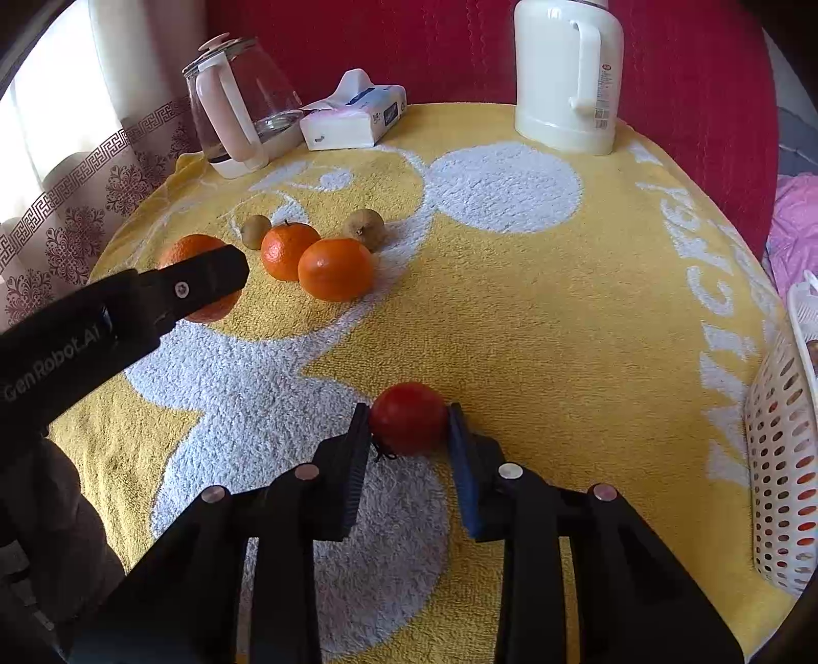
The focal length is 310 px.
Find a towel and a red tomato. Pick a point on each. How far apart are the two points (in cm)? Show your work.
Towel: pixel (597, 319), depth ≈ 14.3 cm
Red tomato: pixel (410, 416), depth ≈ 11.0 cm
Gap in the image plane ≈ 10.6 cm
Depth gap = 14.3 − 11.0 = 3.3 cm
Distance = √(gap in the image plane² + depth gap²) = √(10.6² + 3.3²) = 11.1 cm
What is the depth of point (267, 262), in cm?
17.5
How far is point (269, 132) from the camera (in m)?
0.307
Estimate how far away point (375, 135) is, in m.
0.293
